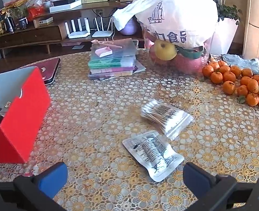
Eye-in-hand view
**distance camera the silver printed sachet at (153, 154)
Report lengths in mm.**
About 324 mm

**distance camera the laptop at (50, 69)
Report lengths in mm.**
About 617 mm

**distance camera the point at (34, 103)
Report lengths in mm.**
About 415 mm

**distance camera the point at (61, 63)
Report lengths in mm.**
About 692 mm

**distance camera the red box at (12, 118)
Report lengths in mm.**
About 319 mm

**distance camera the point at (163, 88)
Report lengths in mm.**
About 506 mm

